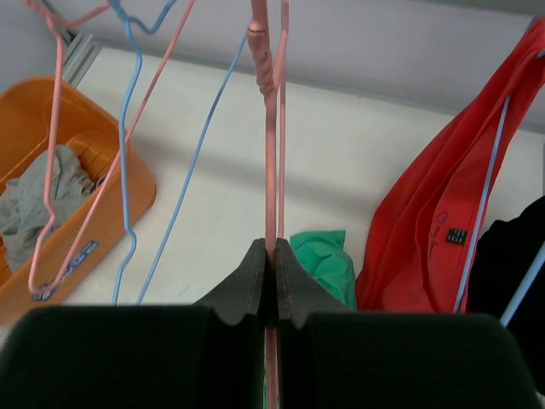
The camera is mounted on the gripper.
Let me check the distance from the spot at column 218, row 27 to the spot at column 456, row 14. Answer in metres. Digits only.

0.429

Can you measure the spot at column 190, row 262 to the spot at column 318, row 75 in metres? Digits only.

0.463

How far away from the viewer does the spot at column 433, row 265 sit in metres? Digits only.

0.320

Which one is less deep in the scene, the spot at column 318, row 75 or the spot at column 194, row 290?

spot at column 194, row 290

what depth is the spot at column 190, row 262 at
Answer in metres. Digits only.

0.597

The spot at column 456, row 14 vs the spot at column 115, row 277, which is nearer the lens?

spot at column 456, row 14

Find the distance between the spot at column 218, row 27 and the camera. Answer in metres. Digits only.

0.666

